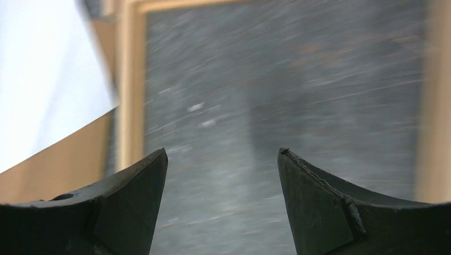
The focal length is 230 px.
the white sheet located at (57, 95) side relative to gripper (left/right): Left
lateral move to align with the brown cardboard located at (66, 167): 0.226 metres to the left
axial distance tip to the brown cardboard: 0.083 metres
